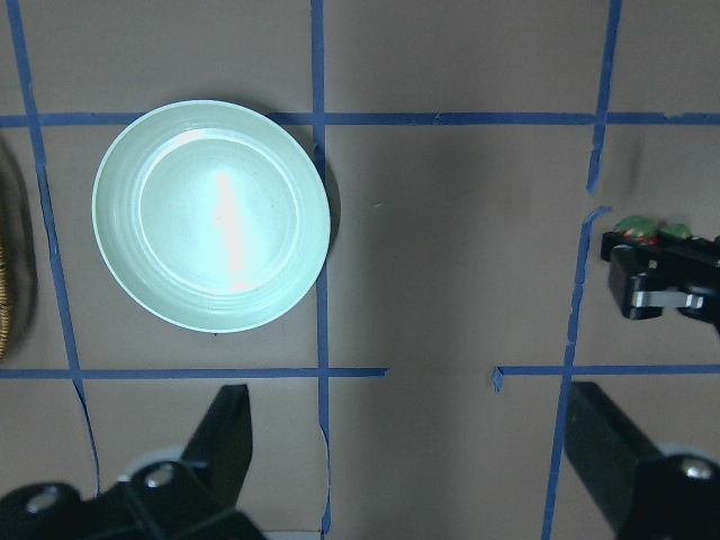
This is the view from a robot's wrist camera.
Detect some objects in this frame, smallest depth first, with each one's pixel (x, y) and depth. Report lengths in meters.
light green plate: [209, 215], 0.459 m
brown woven basket: [5, 306], 0.460 m

